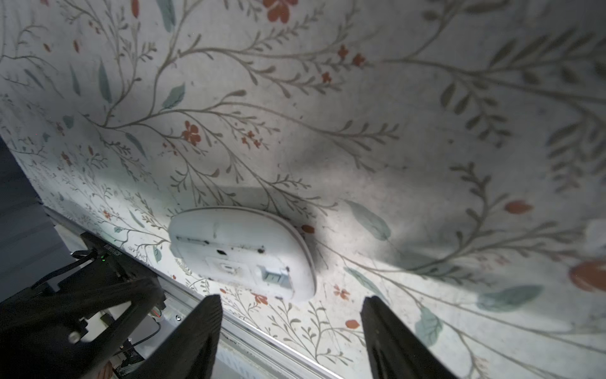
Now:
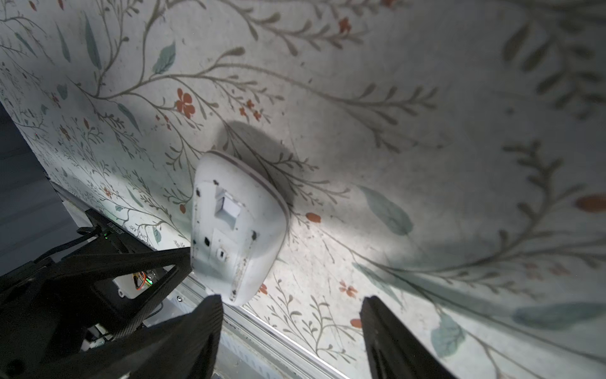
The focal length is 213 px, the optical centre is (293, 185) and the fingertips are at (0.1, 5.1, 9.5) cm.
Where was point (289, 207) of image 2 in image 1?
[286, 221]
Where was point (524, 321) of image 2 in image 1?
[484, 306]
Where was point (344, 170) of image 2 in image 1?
[332, 187]
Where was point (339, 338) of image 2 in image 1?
[336, 341]
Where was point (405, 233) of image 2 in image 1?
[385, 238]
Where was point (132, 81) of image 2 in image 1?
[141, 114]
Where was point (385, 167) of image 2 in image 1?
[365, 184]
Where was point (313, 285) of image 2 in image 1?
[311, 292]
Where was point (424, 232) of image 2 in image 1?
[400, 236]
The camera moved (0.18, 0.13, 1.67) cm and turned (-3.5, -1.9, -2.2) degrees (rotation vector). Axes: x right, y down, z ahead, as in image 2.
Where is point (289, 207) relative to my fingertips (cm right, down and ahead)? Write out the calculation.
Same point in image 1: (286, 221)
Lens distortion: small
Corrected for the turn = (286, 221) rotated by (3.5, 1.9, 2.2) degrees = (292, 208)
Disparity in x = 292 − 289 = 3 px, too small to triangulate
Estimated depth ≈ 11.5 cm
Right of the camera = (x − centre x) × depth ÷ focal length = (289 − 293) × 11.5 ÷ 213 = -0.2 cm
Down from the camera = (y − centre y) × depth ÷ focal length = (207 − 185) × 11.5 ÷ 213 = 1.2 cm
From the fingertips = (right, down, depth) − fingertips = (-0.2, 1.2, 11.5) − (0.1, 5.1, 9.5) = (-0.3, -3.9, 2.0) cm
Between the fingers? no
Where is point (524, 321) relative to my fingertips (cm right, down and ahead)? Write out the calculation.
Same point in image 1: (484, 306)
Lens distortion: small
Corrected for the turn = (484, 306) rotated by (3.5, 1.9, 2.2) degrees = (486, 300)
Disparity in x = 486 − 524 = -38 px
Pixels from centre = 486 − 293 = 193 px
Depth = (focal length × move right − pixels from centre × move ahead) ÷ disparity = (213 × 0.18 − 193 × 1.67) ÷ (-38) = (38.34 − 322.31) ÷ (-38) = -283.97 ÷ (-38) = 7.5 cm
Right of the camera ≈ 8.1 cm
Down from the camera ≈ 4.4 cm
From the fingertips = (right, down, depth) − fingertips = (8.1, 4.4, 7.5) − (0.1, 5.1, 9.5) = (8.0, -0.7, -2.0) cm
Between the fingers? no
